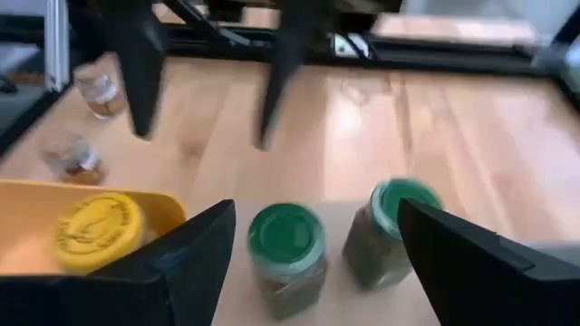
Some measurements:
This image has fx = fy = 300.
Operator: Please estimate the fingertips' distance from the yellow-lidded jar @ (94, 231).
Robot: Close to 14.0cm.
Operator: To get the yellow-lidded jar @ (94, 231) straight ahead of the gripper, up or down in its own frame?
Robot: Shift down.
